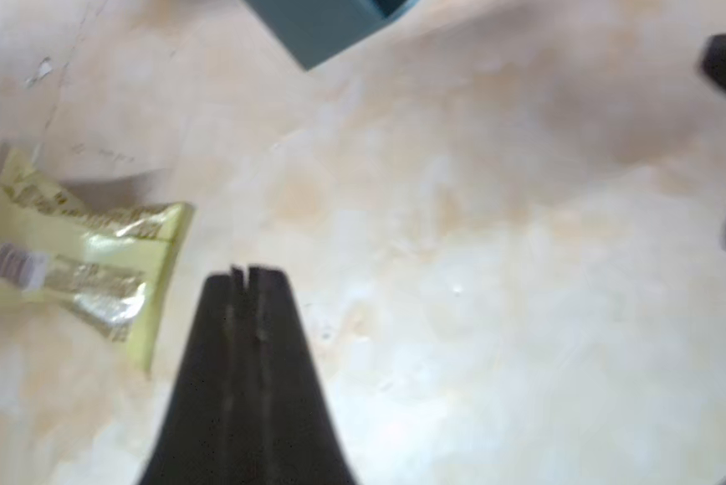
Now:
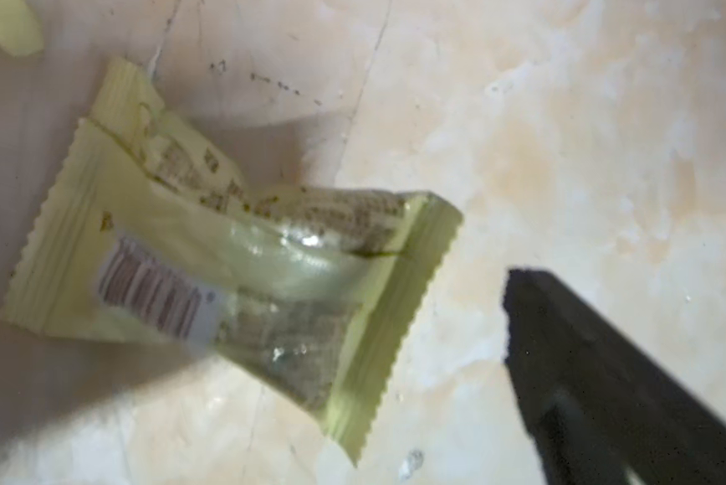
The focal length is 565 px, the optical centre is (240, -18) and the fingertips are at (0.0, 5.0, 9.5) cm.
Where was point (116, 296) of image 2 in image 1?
out of view
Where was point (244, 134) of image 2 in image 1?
[95, 187]
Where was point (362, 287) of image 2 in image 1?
[142, 260]
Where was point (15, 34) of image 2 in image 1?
out of view
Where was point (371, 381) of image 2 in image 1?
[146, 316]
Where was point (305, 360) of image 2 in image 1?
[106, 304]
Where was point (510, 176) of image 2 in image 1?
[293, 206]
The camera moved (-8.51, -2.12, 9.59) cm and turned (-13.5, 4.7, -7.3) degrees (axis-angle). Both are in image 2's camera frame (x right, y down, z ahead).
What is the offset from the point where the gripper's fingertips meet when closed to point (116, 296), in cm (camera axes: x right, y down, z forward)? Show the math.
Match in image 1: out of view, so can't triangulate
Depth ≈ 10.9 cm
Right of the camera ≈ -2.4 cm
Down from the camera ≈ 5.7 cm
Offset = (right, down, depth) - fingertips = (-2.4, 5.7, 10.9) - (0.0, 5.0, 9.5) = (-2.4, 0.7, 1.4) cm
Is that point where the fingertips would close? maybe
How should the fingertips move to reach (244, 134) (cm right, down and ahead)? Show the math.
Match in image 1: (95, 187)
Lens distortion: small
With the camera's turn undone = (95, 187) rotated by (13.5, -4.7, 7.3) degrees = (37, 27)
Shift in x = 37 - 244 = -207 px
Pixels from centre = 37 - 240 = -203 px
Depth = (focal length · move right - pixels from centre · move ahead) / shift = (565 · (-8.51) - (-203) · 9.59) / (-207) = (-4808.15 - (-1946.77)) / (-207) = -2861.38 / (-207) = 13.8 cm
Right of the camera ≈ 0.1 cm
Down from the camera ≈ 3.5 cm
Offset = (right, down, depth) - fingertips = (0.1, 3.5, 13.8) - (0.0, 5.0, 9.5) = (0.1, -1.5, 4.3) cm
Is that point where the fingertips would close? no
